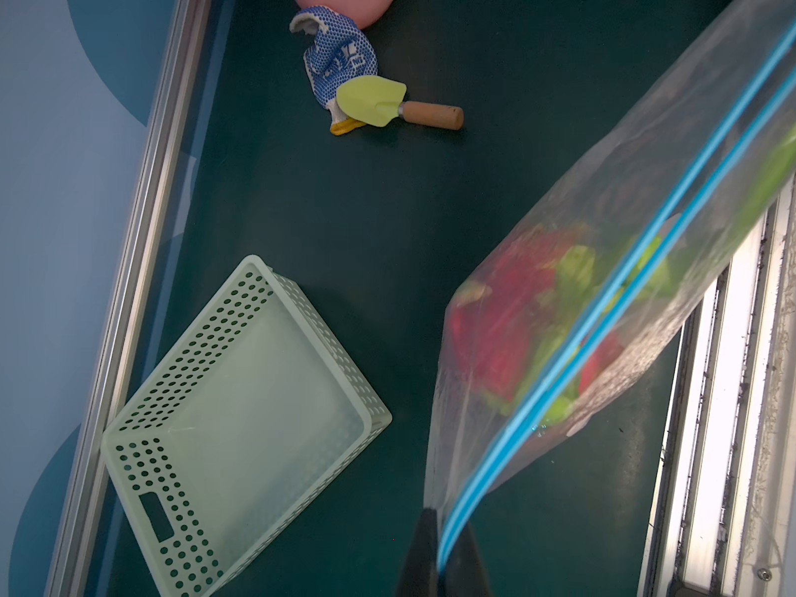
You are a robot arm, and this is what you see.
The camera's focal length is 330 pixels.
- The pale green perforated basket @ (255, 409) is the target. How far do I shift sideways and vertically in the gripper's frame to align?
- Left by 250 mm, down by 223 mm.
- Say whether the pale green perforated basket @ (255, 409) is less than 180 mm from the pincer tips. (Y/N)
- N.
